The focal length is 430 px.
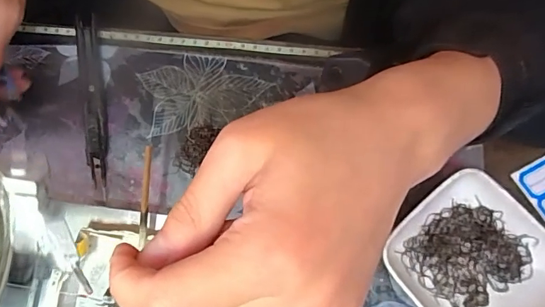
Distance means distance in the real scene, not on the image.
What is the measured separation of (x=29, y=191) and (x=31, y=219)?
1.4cm

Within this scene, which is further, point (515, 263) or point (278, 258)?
point (515, 263)

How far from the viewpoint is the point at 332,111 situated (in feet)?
0.57

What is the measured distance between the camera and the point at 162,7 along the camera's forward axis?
18.29 inches

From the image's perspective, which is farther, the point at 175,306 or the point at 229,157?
the point at 229,157

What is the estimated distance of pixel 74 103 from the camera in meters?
0.32

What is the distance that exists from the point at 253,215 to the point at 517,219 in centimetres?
25.2

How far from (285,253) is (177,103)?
0.730 feet

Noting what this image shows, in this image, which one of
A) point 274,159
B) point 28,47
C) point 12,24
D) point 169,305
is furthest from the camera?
point 28,47

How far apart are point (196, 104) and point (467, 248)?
218 mm

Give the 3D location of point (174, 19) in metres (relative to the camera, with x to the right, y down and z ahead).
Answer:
(-0.114, -0.155, 0.479)

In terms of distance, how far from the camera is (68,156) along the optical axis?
31.8 centimetres

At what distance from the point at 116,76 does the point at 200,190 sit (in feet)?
0.70

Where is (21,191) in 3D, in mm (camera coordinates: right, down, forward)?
(-122, 19, 194)

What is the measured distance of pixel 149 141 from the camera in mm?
328

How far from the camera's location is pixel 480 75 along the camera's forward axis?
21.6cm

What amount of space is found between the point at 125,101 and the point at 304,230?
9.28 inches

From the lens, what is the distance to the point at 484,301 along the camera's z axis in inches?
13.06

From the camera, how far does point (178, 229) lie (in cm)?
16.3

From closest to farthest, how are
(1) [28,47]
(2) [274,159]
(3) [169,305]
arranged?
(3) [169,305] < (2) [274,159] < (1) [28,47]

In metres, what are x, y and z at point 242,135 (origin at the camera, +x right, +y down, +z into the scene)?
(-0.012, -0.007, 0.165)

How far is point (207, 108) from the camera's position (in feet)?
1.11
